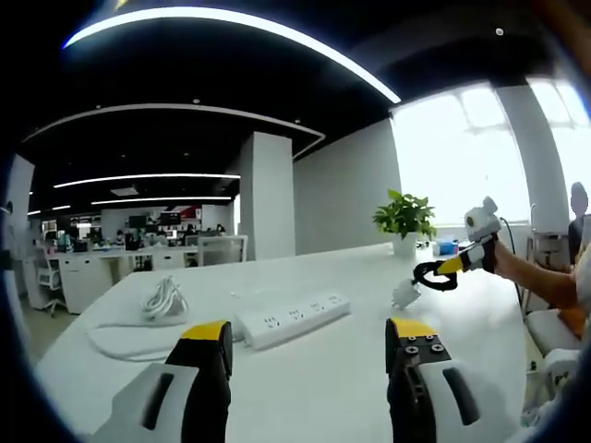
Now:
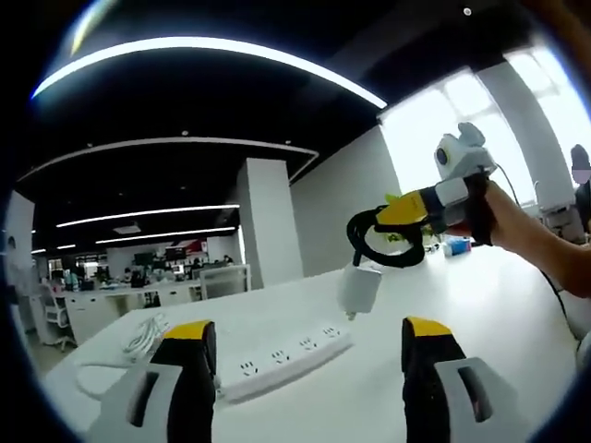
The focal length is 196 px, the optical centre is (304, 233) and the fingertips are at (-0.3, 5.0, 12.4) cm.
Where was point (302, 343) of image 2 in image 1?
[312, 306]
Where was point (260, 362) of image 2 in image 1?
[281, 317]
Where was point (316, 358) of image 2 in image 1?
[323, 318]
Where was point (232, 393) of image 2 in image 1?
[257, 343]
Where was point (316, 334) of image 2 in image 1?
[322, 300]
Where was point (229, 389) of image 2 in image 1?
[255, 338]
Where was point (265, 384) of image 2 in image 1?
[284, 336]
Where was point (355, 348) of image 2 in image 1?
[352, 316]
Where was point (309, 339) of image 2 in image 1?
[317, 303]
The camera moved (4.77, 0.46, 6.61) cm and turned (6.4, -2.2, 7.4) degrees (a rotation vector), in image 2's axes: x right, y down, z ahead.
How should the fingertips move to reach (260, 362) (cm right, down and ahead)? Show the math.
Match in image 1: (281, 317)
Lens distortion: too large to triangulate
Depth by eye ≈ 20.3 cm
Right of the camera ≈ -5.5 cm
Down from the camera ≈ 16.2 cm
From the fingertips = (right, down, depth) - fingertips = (-5.5, 16.2, 20.3) - (-0.3, 5.0, 12.4) = (-5.2, 11.2, 7.9) cm
Between the fingers? no
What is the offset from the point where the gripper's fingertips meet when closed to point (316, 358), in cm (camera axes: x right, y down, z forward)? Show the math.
Match in image 1: (323, 318)
Lens distortion: significant, but it mostly cancels in the depth
With the camera's turn undone = (323, 318) rotated by (-6.4, 2.2, -7.4) degrees = (345, 342)
Parallax in x = 345 - 316 = 29 px
Pixels from centre = 345 - 304 = 41 px
Depth = (focal length * move right - pixels from centre * move ahead) / parallax = (196 * 4.77 - 41 * 6.61) / 29 = (934.92 - 271.01) / 29 = 663.91 / 29 = 22.9 cm
Right of the camera ≈ 1.6 cm
Down from the camera ≈ 17.2 cm
From the fingertips = (right, down, depth) - fingertips = (1.6, 17.2, 22.9) - (-0.3, 5.0, 12.4) = (1.9, 12.2, 10.5) cm
Between the fingers? no
